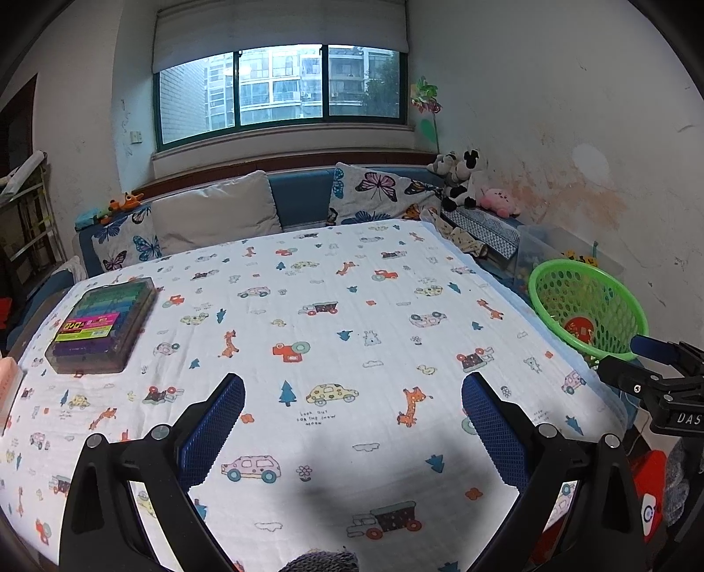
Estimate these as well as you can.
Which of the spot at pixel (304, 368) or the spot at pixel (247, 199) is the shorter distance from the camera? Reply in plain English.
Closer: the spot at pixel (304, 368)
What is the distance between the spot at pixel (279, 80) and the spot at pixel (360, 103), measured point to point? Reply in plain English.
Somewhere around 2.2 feet.
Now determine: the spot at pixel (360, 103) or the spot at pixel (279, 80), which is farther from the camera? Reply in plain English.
The spot at pixel (360, 103) is farther.
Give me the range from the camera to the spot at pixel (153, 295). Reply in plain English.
It's roughly 1.3 feet from the lens.
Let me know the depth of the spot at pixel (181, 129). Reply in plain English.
About 4.8 feet.
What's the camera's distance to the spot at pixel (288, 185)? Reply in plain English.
Somewhere near 4.0 feet.
